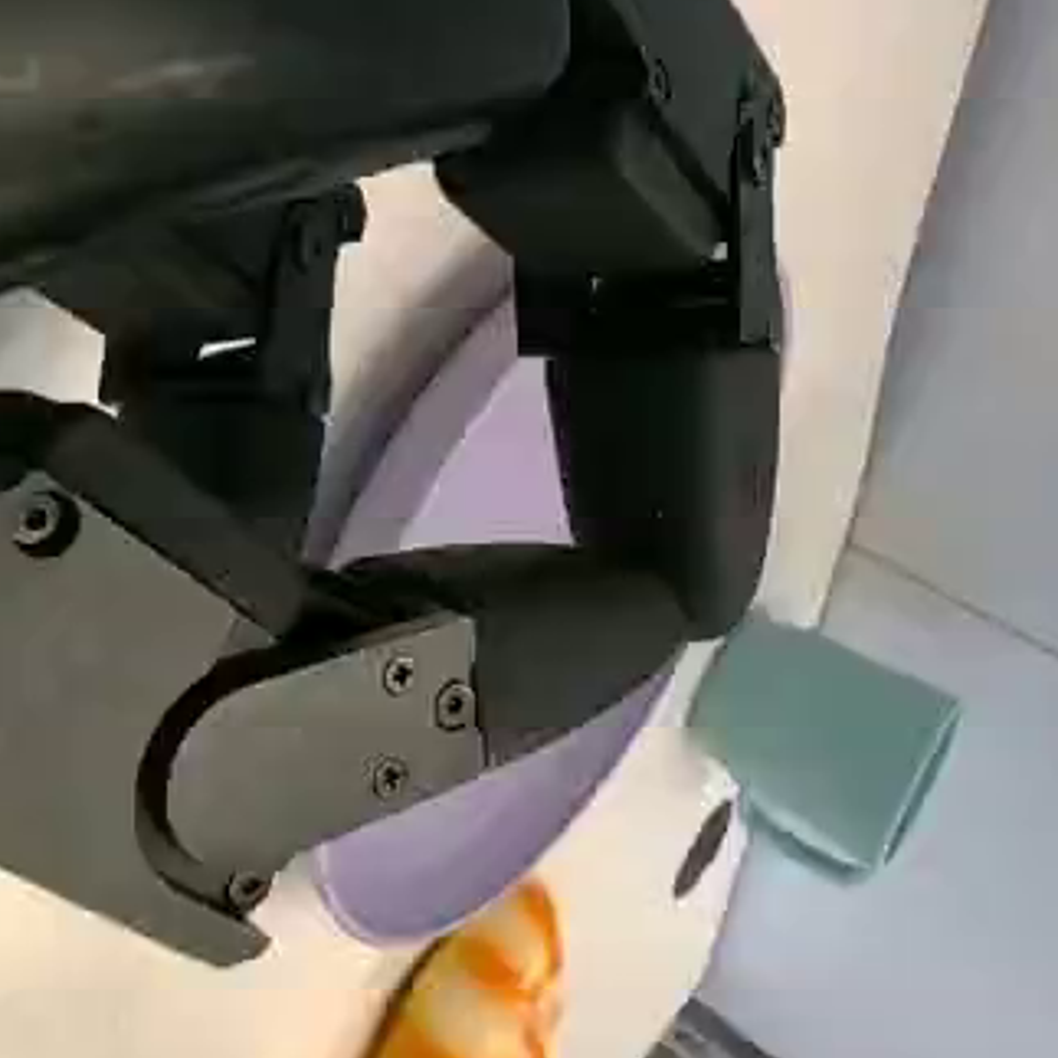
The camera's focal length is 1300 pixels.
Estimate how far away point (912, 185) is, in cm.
51.0
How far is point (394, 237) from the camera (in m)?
0.246
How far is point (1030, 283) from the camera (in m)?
0.516
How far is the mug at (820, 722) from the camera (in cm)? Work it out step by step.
Actual size: about 7.9 cm
Endpoints: (767, 830), (855, 654)
Size in pixels = sqrt((855 - 767)^2 + (830 - 654)^2) = 197 px
Depth = focal length * actual size / size in pixels = 1300 * 7.9 / 197 = 52.1 cm
